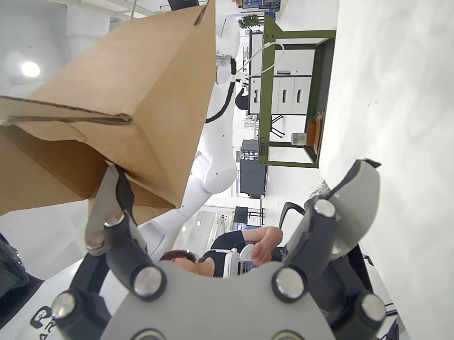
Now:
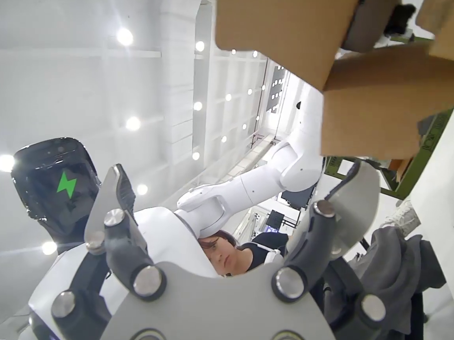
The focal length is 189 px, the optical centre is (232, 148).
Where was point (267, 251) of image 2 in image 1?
[225, 253]
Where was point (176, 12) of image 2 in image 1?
[85, 34]
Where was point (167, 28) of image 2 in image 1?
[78, 52]
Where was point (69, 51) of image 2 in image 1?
out of view
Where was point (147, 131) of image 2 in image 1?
hidden
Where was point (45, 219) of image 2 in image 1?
out of view
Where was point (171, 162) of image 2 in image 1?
hidden
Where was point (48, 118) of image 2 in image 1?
out of view
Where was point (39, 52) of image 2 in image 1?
out of view
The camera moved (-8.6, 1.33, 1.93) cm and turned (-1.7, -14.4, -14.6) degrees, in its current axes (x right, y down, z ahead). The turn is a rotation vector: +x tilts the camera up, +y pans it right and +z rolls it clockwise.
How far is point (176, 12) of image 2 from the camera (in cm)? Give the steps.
In image 1: (85, 34)
Lens distortion: too large to triangulate
Estimated depth ≈ 335.3 cm
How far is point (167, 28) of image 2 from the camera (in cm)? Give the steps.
In image 1: (78, 52)
Lens distortion: too large to triangulate
Estimated depth ≈ 335.8 cm
